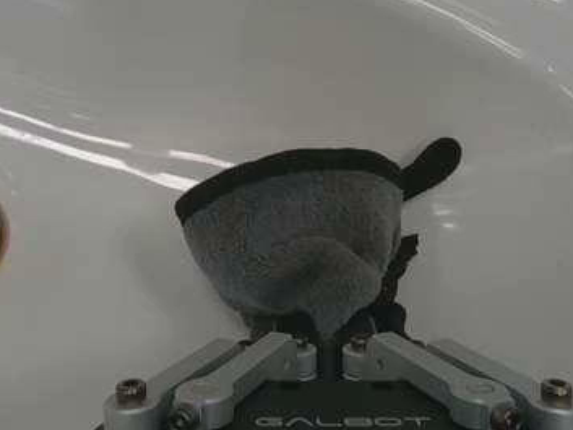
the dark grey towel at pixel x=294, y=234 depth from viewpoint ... 19.8 cm
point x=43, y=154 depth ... 26.3 cm
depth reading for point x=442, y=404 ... 13.4 cm
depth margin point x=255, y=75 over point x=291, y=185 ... 5.4 cm
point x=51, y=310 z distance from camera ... 24.8 cm
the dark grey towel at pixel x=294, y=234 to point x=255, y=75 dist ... 8.7 cm
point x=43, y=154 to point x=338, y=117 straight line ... 12.4 cm
